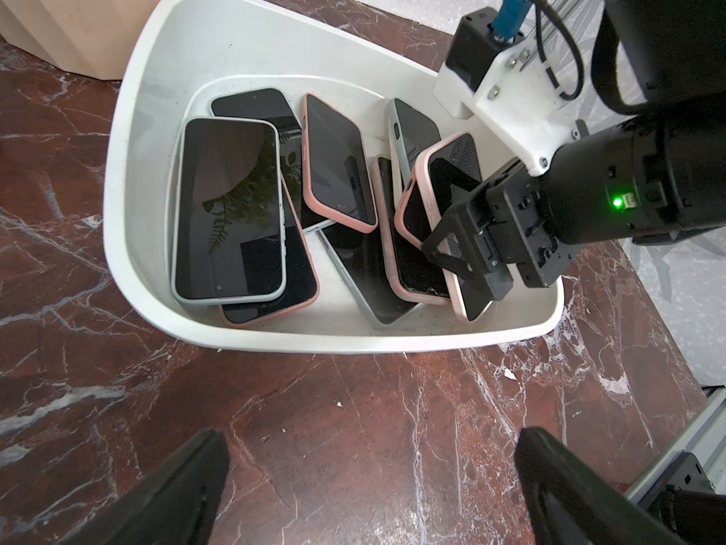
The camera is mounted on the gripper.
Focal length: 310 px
### Horizontal and vertical move so the jaws point at the pink-cased phone at (313, 203)? Answer in inches. A rough figure will do. Format: JSON Count right and up as positive.
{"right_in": -2, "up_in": 1}

### What lateral correction lines the TCP up with the white storage box at (213, 48)? Answer in inches. A rough figure will do. Format: JSON Use signs: + is right.
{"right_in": -6}

### tcp to the white storage box at (213, 48) along the approach axis, how far
Answer in inches. A rough figure will do. Format: JSON
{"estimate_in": 10}

### Forward distance along the gripper's pointing direction, fingertips to the pink-cased phone at (313, 203)? Answer in inches. A rough figure will do. Format: JSON
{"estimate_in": 7}

